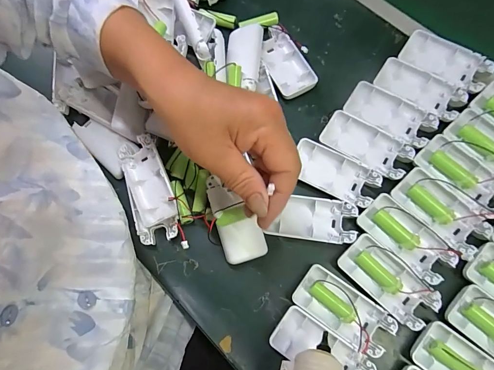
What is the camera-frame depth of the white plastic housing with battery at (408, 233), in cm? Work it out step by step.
Edge pixels: (373, 201), (452, 267)
Actual size parallel to the image plane ≈ 10.5 cm
Size in pixels = √((452 − 373)² + (267 − 201)²) = 103 px
Focal length ≈ 310 px
Depth = focal length × actual size ÷ size in pixels = 310 × 10.5 ÷ 103 = 31.6 cm
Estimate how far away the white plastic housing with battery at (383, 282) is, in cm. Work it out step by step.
Edge pixels: (343, 253), (424, 325)
Actual size parallel to the image plane ≈ 10.8 cm
Size in pixels = √((424 − 343)² + (325 − 253)²) = 108 px
Depth = focal length × actual size ÷ size in pixels = 310 × 10.8 ÷ 108 = 31.0 cm
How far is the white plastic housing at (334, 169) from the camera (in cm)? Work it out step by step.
Edge pixels: (297, 143), (379, 185)
Actual size parallel to the image plane ≈ 10.0 cm
Size in pixels = √((379 − 297)² + (185 − 143)²) = 92 px
Depth = focal length × actual size ÷ size in pixels = 310 × 10.0 ÷ 92 = 33.7 cm
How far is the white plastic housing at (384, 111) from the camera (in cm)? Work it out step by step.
Edge pixels: (355, 87), (436, 129)
Actual size parallel to the image plane ≈ 10.2 cm
Size in pixels = √((436 − 355)² + (129 − 87)²) = 91 px
Depth = focal length × actual size ÷ size in pixels = 310 × 10.2 ÷ 91 = 34.7 cm
